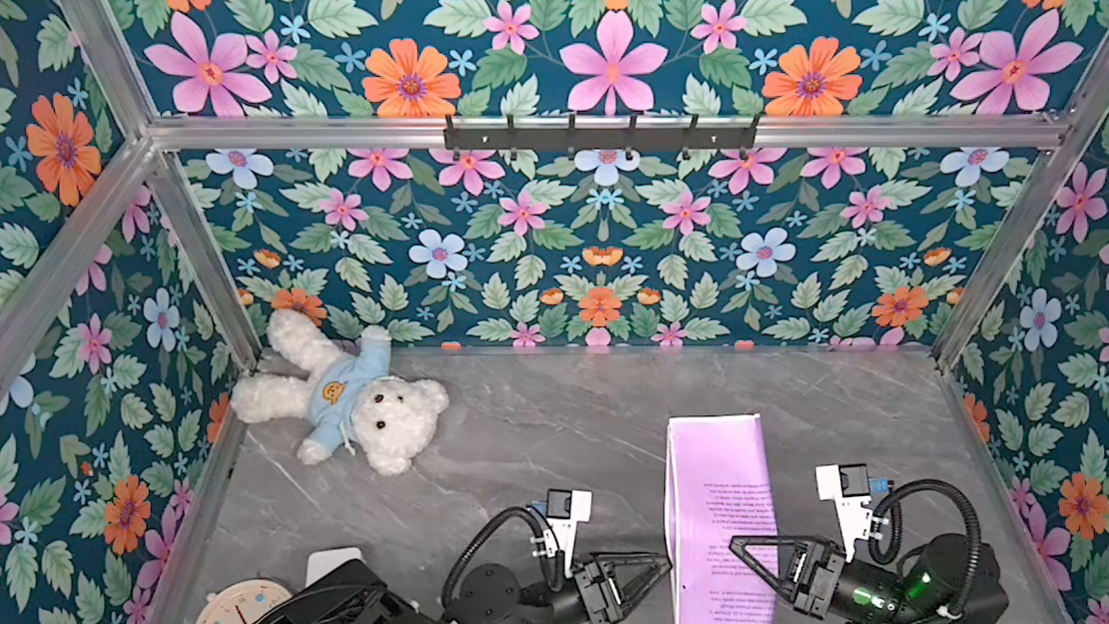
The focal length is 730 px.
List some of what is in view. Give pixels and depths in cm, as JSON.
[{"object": "white teddy bear blue shirt", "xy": [346, 395], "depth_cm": 105.3}, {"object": "black hook rail on frame", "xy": [633, 137], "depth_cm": 92.6}]
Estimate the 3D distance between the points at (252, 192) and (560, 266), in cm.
45.6
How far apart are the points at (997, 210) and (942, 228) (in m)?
0.07
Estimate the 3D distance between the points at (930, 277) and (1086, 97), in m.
0.31
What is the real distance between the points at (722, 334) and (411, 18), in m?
0.68
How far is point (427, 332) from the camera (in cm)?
123.0
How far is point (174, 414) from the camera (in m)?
1.06
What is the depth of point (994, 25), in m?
0.86
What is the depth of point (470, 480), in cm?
106.3
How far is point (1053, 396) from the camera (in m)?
1.01
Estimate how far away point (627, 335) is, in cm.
124.5
